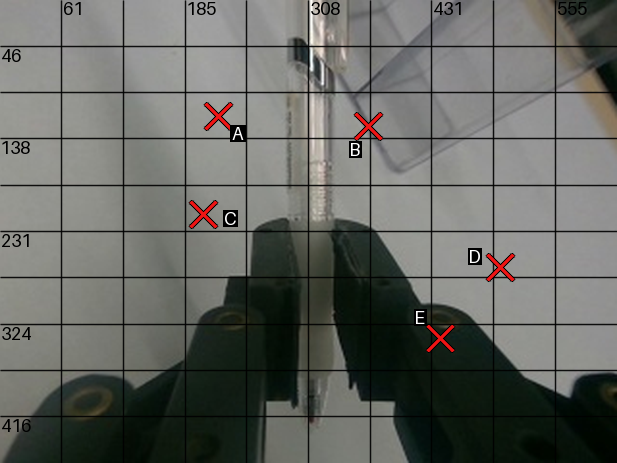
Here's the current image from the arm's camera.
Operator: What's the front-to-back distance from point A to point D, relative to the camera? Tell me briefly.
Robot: Something like 4.8 centimetres.
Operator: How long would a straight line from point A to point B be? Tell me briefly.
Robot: roughly 7.4 centimetres
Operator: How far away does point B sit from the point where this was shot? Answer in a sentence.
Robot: The depth is 20.2 centimetres.
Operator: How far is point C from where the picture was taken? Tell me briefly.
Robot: Estimated at 15.1 centimetres.
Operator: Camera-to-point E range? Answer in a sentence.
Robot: It's 6.3 centimetres away.
